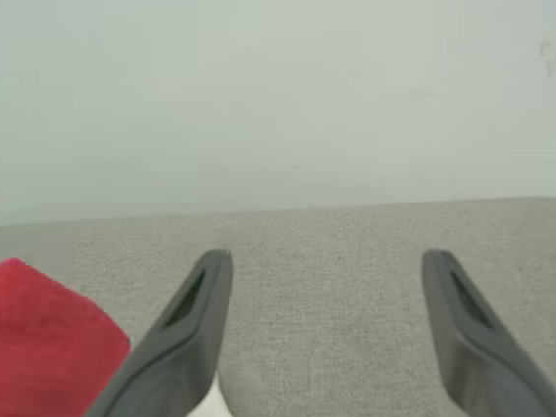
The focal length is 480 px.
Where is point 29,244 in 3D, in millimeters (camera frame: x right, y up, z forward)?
(-227, -33, 453)

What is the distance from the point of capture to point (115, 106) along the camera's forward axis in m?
0.62

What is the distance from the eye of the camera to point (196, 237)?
0.43 meters

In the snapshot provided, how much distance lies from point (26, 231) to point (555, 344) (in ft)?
1.53

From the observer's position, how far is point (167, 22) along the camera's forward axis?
1.891ft

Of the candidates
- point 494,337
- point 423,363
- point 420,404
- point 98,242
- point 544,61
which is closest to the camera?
point 494,337

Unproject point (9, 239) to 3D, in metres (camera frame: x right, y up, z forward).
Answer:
(-0.253, -0.029, 0.467)

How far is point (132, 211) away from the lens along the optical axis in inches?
27.07

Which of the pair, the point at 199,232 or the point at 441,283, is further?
the point at 199,232

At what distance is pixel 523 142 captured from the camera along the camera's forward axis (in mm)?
612

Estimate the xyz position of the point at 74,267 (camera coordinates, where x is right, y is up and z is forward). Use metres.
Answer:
(-0.164, -0.048, 0.398)

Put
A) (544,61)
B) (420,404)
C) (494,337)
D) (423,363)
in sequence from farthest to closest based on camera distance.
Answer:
(544,61) > (423,363) > (420,404) > (494,337)

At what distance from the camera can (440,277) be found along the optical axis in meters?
0.09

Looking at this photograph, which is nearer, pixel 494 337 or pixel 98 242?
pixel 494 337

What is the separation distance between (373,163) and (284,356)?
15.89 inches

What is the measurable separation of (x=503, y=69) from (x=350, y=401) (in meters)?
0.49

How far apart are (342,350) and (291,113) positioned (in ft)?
1.28

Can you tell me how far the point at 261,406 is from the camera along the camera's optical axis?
0.834 feet

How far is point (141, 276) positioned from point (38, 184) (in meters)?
0.38

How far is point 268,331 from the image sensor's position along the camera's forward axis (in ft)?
1.00

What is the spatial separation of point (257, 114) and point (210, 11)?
0.420ft

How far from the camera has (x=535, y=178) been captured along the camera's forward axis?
0.63m
